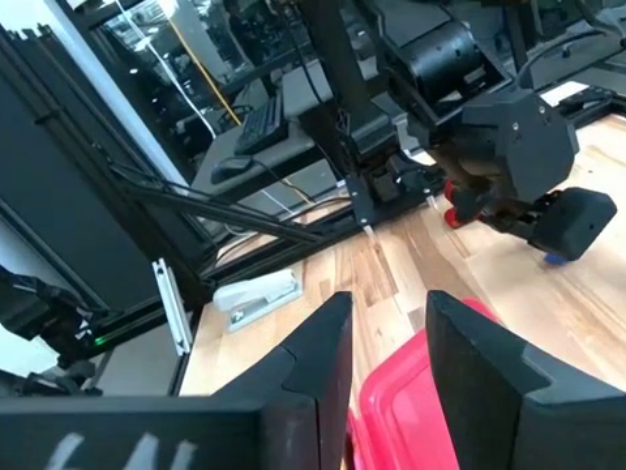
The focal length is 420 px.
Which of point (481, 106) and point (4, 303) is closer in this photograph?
point (481, 106)

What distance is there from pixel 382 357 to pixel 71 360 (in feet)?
1.943

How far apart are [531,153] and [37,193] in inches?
115.68

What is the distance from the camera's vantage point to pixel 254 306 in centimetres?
61.4

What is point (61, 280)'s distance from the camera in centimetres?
277.4

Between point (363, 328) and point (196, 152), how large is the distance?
11.239ft

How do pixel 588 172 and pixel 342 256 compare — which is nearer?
pixel 588 172

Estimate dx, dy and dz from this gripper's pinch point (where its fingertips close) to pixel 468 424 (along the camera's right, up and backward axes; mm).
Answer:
(7, -17, 32)

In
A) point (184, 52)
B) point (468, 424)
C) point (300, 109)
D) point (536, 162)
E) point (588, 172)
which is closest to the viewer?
point (468, 424)

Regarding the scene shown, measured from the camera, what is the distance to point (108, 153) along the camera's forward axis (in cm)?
61.4

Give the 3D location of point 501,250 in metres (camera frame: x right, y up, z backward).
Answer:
(0.220, -0.017, -0.474)

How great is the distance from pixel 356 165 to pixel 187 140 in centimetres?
325.0

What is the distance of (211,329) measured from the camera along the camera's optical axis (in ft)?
2.099

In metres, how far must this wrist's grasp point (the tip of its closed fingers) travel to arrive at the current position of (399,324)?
0.370

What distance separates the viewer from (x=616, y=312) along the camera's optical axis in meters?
0.341

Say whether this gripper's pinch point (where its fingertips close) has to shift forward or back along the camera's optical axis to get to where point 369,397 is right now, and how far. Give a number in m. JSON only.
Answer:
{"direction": "forward", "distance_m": 0.248}

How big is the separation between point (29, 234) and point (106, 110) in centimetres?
102.5

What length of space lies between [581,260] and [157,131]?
351.7 centimetres

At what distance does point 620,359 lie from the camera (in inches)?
12.17

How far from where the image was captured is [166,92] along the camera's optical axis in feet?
11.246

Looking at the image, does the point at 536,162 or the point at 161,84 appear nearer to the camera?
the point at 536,162

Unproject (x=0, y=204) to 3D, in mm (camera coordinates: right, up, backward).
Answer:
(-1761, 174, -2557)

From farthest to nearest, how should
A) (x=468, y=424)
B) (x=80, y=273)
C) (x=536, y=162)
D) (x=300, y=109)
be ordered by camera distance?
(x=80, y=273) → (x=300, y=109) → (x=536, y=162) → (x=468, y=424)

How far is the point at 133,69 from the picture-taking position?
333.9cm

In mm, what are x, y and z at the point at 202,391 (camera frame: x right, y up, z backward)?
(-134, -192, -535)

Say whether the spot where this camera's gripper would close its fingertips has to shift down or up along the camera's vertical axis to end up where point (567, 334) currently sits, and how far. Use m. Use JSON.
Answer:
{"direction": "down", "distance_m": 0.069}

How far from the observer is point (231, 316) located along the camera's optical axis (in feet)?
2.067
